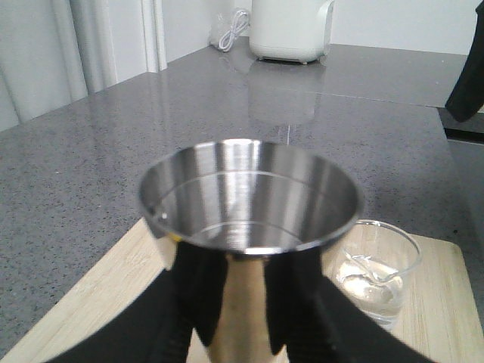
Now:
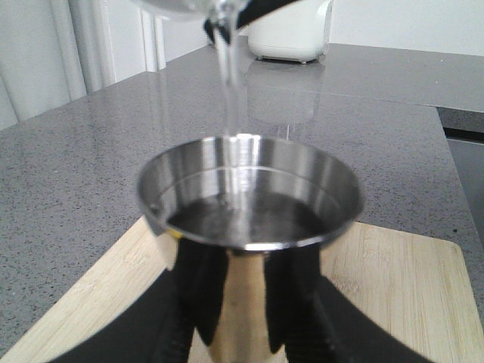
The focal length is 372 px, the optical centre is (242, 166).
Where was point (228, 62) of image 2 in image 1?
moved
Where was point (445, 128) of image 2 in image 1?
[446, 128]
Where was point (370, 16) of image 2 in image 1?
[371, 16]
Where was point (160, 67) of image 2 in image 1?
[161, 68]
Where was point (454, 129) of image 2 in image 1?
[455, 130]
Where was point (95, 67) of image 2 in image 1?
[96, 68]
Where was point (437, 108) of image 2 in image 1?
[437, 108]
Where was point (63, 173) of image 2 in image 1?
[64, 174]
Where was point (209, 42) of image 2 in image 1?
[211, 43]
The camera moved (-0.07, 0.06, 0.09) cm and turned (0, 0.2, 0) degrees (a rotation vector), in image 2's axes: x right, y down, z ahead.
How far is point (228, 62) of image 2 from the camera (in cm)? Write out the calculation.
Match in image 1: it moved, so can't triangulate
Depth ≈ 9.8 cm
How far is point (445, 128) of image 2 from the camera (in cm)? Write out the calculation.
Match in image 1: (446, 128)
Lens distortion: small
With the camera's turn undone = (446, 128) rotated by (0, -0.2, 0) degrees = (444, 128)
Disparity in x = 444 - 445 = -1 px, too small to triangulate
Depth ≈ 72.6 cm
